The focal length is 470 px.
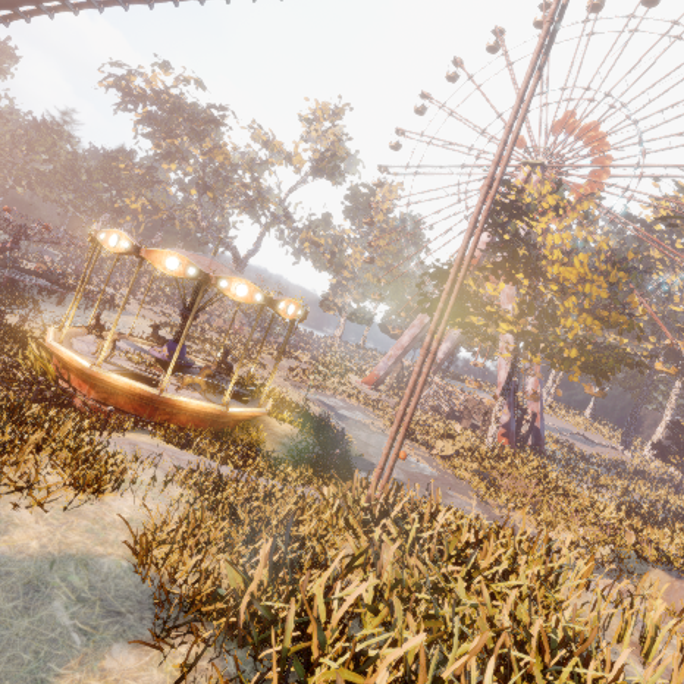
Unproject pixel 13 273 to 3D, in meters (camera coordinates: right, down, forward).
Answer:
(-19.17, -4.06, 26.64)

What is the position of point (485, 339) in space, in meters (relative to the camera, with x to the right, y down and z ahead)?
(10.72, -0.34, 35.79)

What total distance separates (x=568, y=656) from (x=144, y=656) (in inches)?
228

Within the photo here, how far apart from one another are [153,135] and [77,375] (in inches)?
2067

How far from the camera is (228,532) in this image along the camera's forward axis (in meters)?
7.72

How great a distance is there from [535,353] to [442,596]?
2178 centimetres

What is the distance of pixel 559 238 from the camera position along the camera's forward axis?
2965cm

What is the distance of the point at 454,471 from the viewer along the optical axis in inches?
1074

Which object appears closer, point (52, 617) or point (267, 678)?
point (52, 617)

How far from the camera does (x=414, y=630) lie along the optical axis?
6.12 meters

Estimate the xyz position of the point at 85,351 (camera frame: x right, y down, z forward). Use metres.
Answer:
(-8.12, 0.24, 14.74)

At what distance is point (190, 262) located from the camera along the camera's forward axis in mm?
12831

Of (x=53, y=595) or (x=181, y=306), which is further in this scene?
(x=181, y=306)

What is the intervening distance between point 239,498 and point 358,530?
7.99 ft

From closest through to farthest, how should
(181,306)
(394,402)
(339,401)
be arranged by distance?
(339,401), (394,402), (181,306)

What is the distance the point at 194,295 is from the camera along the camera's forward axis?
16.6m

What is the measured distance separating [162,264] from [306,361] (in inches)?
1365

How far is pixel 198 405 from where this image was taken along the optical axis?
537 inches

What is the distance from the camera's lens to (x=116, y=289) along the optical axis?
47.9m

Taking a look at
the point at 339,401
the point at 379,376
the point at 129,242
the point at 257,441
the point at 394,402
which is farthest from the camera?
the point at 379,376

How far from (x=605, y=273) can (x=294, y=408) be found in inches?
825

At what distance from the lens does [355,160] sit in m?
69.2

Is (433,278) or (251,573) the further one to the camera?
(433,278)
